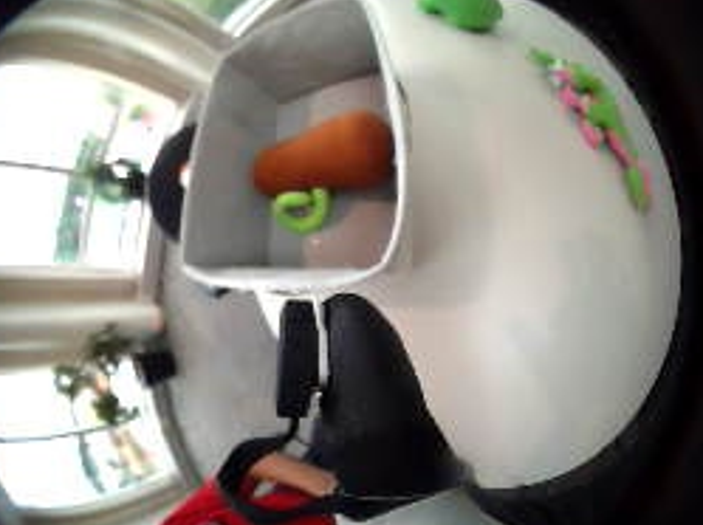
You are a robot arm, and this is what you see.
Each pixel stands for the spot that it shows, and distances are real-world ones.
(1) How far does the spot at (286, 119) sit from the spot at (272, 156)? Use a full sentence.
Solution: From the spot at (272, 156) to the spot at (286, 119) it is 0.121 m.
(2) Depth check: which is nearer the camera, the spot at (261, 210) or the spot at (461, 294)? Use a full sentence.
Solution: Of the spot at (261, 210) and the spot at (461, 294), the shallower in depth is the spot at (461, 294).
(3) Is the spot at (261, 246) further back in the scene than the spot at (461, 238)?
Solution: yes
